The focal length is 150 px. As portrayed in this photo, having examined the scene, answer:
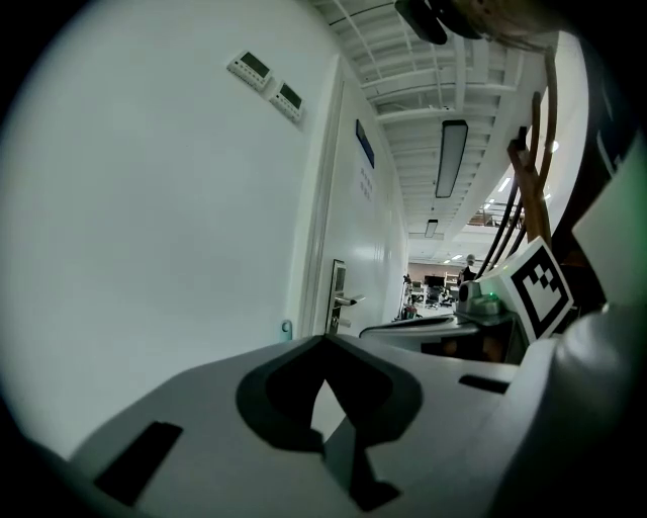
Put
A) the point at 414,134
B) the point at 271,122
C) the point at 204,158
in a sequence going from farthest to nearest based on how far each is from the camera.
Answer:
the point at 414,134 → the point at 271,122 → the point at 204,158

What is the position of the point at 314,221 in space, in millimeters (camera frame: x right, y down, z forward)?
(-21, -85, 336)

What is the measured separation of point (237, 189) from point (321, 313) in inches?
15.01

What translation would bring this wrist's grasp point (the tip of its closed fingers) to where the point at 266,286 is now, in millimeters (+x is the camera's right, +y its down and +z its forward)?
(-117, -1, 163)

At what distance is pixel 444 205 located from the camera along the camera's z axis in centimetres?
244.5

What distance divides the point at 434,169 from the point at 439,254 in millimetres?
4871

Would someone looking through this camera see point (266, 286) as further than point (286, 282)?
No

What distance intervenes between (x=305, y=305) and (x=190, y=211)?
0.901 feet

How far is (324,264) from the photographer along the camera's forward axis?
1.409 feet

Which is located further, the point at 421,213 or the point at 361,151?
the point at 421,213

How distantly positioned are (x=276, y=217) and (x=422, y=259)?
718.2 centimetres

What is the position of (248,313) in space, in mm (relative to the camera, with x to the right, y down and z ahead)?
(-133, 95, 242)

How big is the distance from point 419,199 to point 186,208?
3.247 metres

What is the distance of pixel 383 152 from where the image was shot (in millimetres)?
1101

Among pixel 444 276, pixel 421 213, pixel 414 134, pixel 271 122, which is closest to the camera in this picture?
pixel 271 122

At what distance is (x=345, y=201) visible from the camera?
51.5 centimetres

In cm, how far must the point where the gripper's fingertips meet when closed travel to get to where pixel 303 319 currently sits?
24.1

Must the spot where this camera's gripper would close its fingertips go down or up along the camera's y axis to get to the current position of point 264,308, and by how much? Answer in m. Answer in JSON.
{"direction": "down", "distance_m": 0.040}

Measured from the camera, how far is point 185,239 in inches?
6.08

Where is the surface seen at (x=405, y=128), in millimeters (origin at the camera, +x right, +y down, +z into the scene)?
(840, -1338, 1177)

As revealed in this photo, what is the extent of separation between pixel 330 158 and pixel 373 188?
20.38 inches

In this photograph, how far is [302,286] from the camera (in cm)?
31.9

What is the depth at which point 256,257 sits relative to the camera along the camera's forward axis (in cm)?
25.2

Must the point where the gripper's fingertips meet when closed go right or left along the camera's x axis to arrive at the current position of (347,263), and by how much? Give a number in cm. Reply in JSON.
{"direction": "right", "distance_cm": 7.7}

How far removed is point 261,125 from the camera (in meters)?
0.219

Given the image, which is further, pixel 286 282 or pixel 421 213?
pixel 421 213

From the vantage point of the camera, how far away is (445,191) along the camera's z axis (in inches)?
61.45
